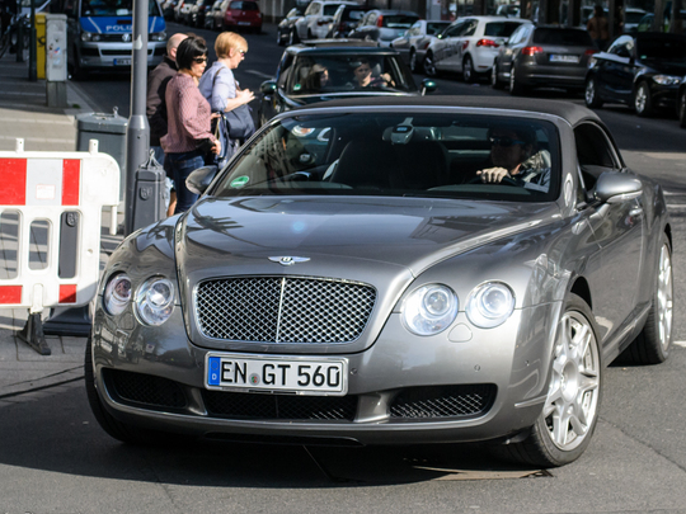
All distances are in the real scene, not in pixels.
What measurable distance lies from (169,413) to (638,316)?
262cm

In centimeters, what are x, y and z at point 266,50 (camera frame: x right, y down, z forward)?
(-277, -745, 4672)

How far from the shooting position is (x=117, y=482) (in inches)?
190

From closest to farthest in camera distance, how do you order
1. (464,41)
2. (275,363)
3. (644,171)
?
1. (275,363)
2. (644,171)
3. (464,41)

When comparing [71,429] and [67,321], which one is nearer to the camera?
[71,429]

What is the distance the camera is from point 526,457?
4903 millimetres

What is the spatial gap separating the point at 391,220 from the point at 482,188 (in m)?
0.69

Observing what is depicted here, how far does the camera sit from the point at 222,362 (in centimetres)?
461

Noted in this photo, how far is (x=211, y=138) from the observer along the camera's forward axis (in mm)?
9393

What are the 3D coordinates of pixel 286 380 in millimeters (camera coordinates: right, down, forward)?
(-198, 432, 4549)

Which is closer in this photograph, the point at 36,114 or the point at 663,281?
the point at 663,281

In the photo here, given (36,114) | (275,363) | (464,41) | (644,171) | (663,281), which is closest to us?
(275,363)

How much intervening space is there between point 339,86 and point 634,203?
8186 mm

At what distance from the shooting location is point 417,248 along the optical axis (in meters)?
4.76

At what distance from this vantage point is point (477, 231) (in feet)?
16.3

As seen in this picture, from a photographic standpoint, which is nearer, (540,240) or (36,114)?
(540,240)

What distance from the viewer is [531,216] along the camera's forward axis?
528 cm

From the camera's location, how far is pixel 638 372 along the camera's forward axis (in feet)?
22.0

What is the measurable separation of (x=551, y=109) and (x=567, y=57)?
73.5 feet

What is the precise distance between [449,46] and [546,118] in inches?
1104

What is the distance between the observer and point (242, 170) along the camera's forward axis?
6.09 metres

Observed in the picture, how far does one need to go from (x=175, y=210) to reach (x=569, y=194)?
5.13 meters

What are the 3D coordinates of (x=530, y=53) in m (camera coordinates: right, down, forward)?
(4.02, -4.37, 27.82)
